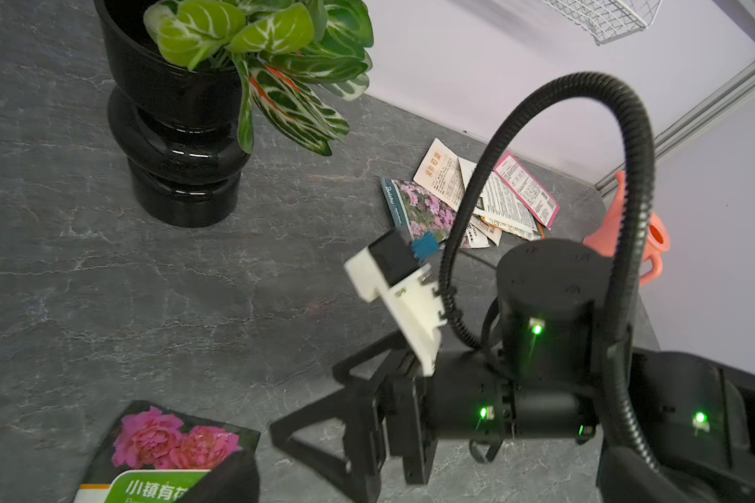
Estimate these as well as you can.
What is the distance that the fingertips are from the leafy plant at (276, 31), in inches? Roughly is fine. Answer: ~7 inches.
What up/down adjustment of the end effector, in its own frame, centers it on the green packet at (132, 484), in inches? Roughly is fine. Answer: Down: 6 inches.
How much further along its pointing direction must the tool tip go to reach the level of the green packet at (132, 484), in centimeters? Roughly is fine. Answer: ~10 centimeters.
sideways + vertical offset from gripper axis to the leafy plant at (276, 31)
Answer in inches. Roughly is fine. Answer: Left: 2 inches, then up: 4 inches.
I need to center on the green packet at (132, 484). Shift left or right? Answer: Left.
